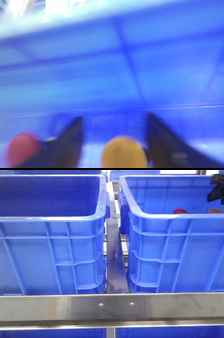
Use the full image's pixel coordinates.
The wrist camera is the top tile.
To point right at the yellow button at pixel (124, 154), I need to shift 0.3in right and 1.0in down.
The red button at pixel (20, 149) lies roughly 3.8in from the fingertips.
The estimated depth of the yellow button at pixel (124, 154) from the camera is 5.1in.
